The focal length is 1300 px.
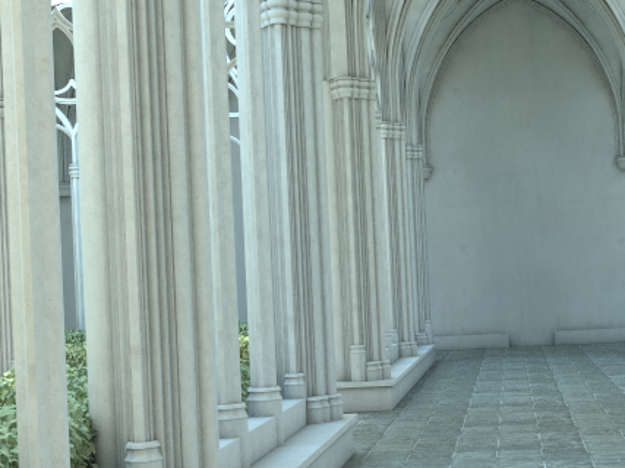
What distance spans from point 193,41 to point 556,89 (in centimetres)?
2223

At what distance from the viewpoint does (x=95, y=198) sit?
6964mm

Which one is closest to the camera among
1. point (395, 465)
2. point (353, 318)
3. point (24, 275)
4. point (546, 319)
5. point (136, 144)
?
point (24, 275)

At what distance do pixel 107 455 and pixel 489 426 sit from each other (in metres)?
7.09

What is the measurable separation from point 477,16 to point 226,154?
20759mm

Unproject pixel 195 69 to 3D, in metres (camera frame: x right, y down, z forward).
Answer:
(-0.61, -0.87, 7.00)

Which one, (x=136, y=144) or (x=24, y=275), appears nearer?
(x=24, y=275)

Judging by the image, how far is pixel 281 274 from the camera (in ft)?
37.2

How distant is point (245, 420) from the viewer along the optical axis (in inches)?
339

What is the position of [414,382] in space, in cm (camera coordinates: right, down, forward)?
(153, 223, 1941)

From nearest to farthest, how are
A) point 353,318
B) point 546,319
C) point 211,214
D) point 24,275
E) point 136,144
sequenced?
point 24,275 < point 136,144 < point 211,214 < point 353,318 < point 546,319

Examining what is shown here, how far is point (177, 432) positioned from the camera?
6.82 m

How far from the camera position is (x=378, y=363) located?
1592cm

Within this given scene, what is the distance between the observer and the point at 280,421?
987 centimetres

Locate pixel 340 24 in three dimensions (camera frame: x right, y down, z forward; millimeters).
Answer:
(349, -2568, 16011)

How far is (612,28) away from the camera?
2359 centimetres

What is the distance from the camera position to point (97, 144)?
6.97 m

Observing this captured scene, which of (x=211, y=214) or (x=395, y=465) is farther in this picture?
(x=395, y=465)

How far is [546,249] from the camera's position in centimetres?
2822

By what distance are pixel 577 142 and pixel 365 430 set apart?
52.6 feet

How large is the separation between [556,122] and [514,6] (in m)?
2.74

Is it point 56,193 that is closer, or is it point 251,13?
point 56,193

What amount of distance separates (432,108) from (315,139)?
1746 cm
